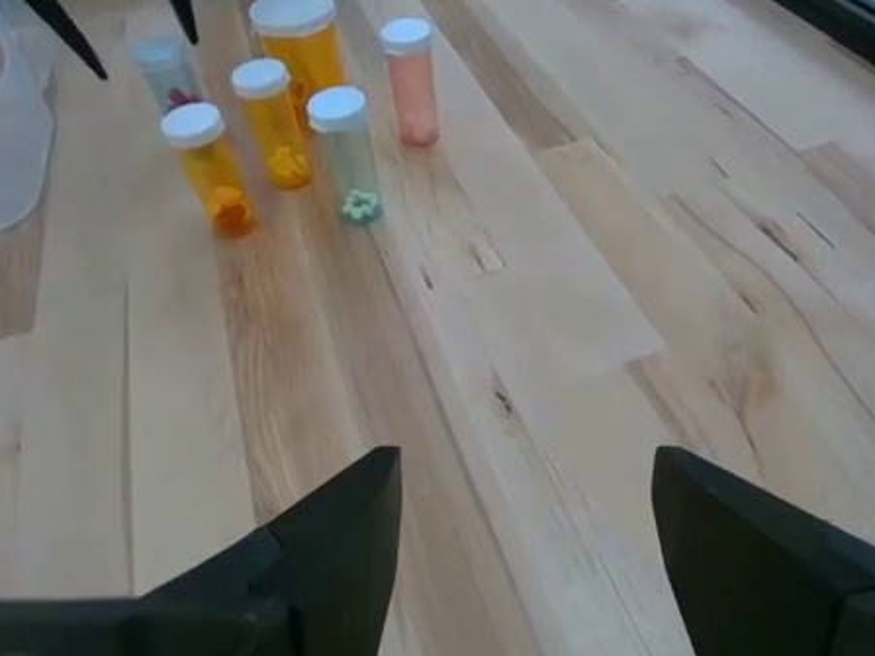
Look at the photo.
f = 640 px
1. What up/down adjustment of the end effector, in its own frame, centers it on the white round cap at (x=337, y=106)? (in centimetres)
6.1cm up
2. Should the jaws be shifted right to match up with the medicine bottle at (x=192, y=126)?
no
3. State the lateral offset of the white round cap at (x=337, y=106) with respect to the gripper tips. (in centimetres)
6.5cm to the left
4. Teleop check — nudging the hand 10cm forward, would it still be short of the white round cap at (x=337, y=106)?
yes
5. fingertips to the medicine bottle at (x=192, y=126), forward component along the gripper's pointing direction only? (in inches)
~8.0in
